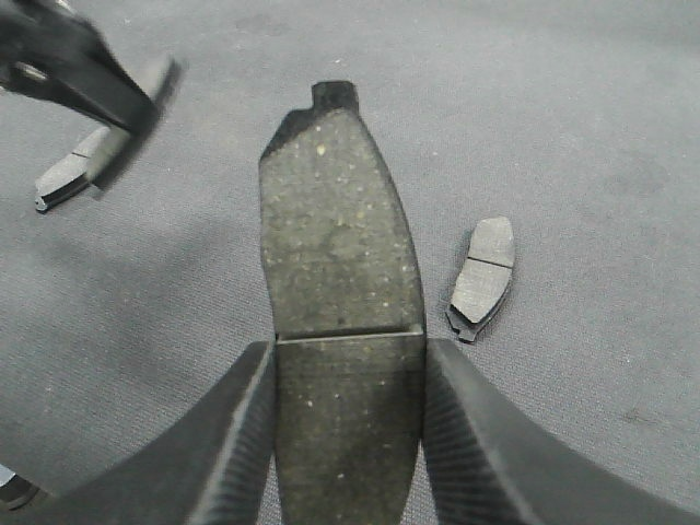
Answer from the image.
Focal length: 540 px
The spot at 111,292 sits 405 millimetres from the camera.
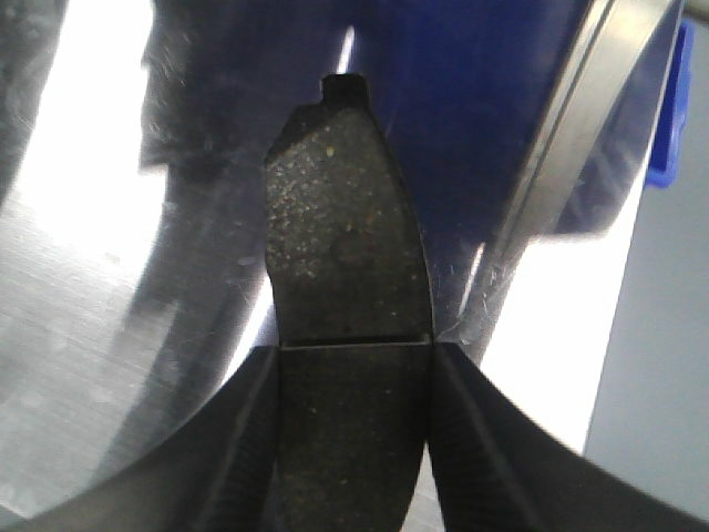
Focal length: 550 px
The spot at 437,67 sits 401 millimetres from the camera.
